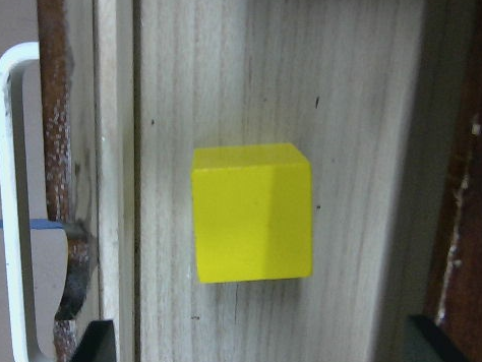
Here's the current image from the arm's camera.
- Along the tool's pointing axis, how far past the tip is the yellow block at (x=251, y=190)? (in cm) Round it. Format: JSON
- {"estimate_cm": 4}
